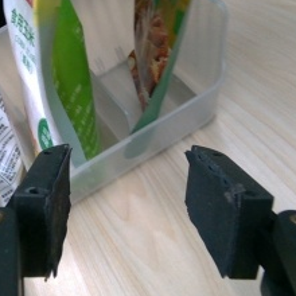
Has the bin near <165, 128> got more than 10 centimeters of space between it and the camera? Yep.
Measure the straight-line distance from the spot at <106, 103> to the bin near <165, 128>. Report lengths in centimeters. Around 9.2 centimeters, point to point.
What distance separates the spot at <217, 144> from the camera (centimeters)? About 24.9 centimeters from the camera.
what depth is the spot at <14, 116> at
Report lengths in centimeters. I'd say 28.9 centimeters.
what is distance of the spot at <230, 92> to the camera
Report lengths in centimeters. 27.6 centimeters, roughly.
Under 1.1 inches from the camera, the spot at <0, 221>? Nope.
